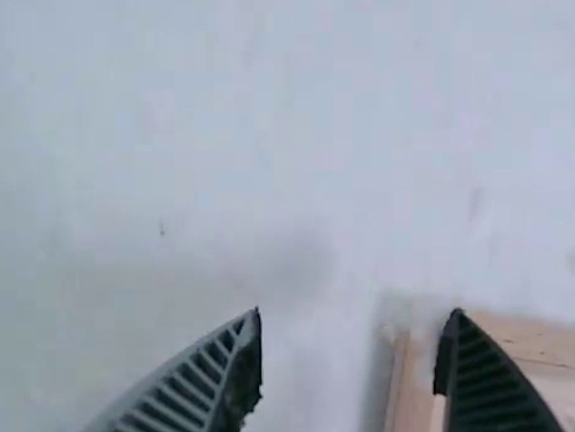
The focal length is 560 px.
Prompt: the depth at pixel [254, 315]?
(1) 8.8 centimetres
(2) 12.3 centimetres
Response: (2) 12.3 centimetres

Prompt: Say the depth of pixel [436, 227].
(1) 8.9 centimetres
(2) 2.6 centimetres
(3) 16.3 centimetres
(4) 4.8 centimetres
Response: (3) 16.3 centimetres

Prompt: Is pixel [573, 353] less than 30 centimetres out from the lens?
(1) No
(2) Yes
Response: (2) Yes

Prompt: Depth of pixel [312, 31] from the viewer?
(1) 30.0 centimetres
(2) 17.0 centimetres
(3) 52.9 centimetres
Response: (2) 17.0 centimetres

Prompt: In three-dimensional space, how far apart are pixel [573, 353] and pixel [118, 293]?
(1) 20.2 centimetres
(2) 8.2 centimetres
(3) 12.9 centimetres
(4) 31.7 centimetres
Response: (3) 12.9 centimetres

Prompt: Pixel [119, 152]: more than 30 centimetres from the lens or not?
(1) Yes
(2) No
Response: (2) No

